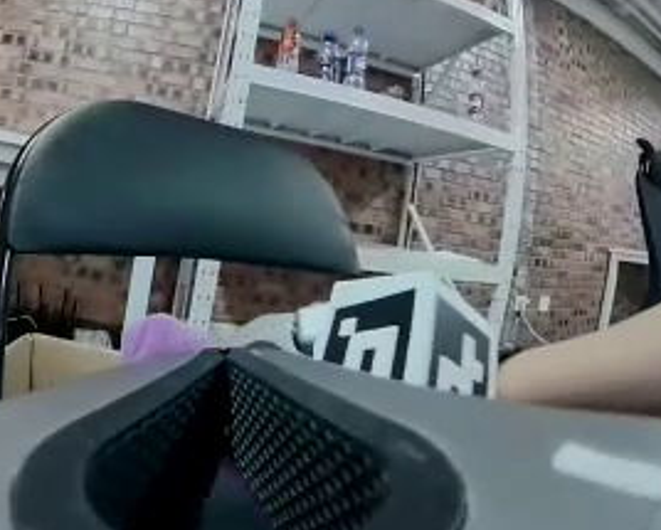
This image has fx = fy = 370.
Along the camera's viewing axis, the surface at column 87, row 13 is 1.06 meters out.
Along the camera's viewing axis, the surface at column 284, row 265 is 0.47 meters out.
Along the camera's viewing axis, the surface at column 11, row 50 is 0.95 meters out.
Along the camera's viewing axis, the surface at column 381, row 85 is 1.66 meters out.
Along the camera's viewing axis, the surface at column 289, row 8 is 1.18 meters out.
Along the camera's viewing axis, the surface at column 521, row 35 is 1.19 meters out.
